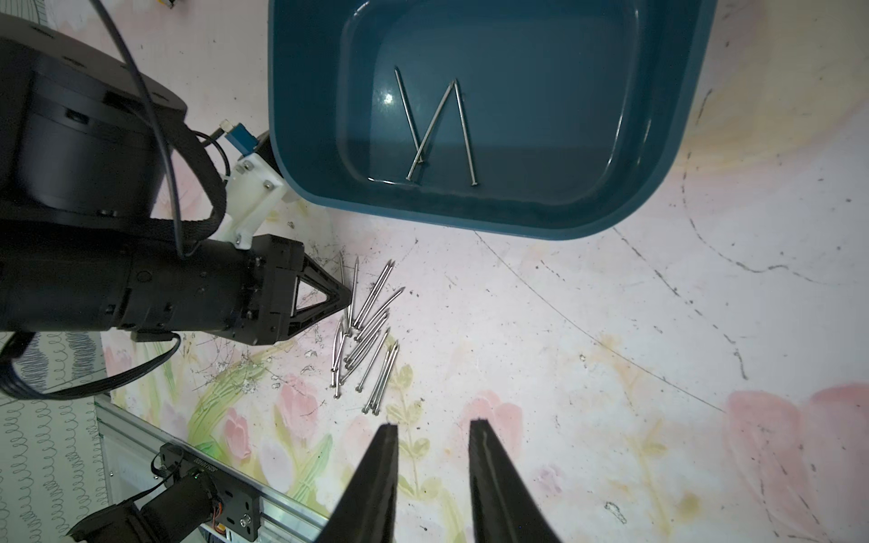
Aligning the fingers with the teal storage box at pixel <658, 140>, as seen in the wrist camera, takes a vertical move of seven centimetres up.
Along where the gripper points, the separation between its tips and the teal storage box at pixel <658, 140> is nine centimetres.
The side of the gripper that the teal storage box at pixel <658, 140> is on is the right.
